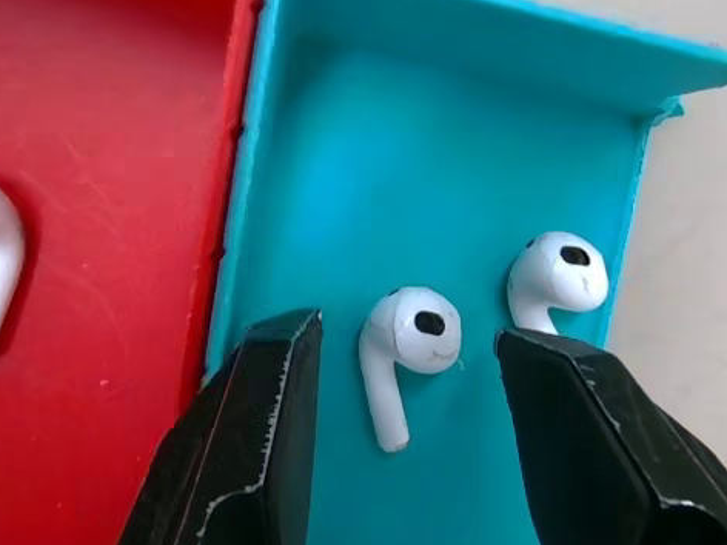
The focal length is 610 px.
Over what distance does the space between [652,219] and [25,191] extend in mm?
117

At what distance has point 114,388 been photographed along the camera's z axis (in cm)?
11.3

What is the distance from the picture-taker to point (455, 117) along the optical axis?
4.51 inches

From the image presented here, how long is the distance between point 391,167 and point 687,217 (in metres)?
0.06

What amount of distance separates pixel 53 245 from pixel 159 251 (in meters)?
0.02

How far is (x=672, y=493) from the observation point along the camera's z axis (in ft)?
0.20

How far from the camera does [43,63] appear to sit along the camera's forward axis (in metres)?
0.11

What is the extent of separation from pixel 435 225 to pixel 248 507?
6.9cm

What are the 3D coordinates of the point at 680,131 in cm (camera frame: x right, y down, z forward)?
(6.1, -2.7, 11.9)

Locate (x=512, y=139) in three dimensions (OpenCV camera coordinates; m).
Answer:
(0.028, -0.025, 0.116)

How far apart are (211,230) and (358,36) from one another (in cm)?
4.4

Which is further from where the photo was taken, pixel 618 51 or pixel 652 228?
pixel 652 228

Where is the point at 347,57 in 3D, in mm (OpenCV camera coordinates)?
(-3, -39, 111)

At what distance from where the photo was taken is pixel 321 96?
111 millimetres

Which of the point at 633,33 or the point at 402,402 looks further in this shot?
the point at 402,402

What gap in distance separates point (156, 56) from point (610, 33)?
0.07m

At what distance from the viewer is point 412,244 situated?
4.53 inches

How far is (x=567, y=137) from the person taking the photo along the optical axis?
0.12 meters

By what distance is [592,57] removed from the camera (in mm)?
98

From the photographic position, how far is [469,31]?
0.10 meters

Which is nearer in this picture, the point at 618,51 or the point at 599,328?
the point at 618,51
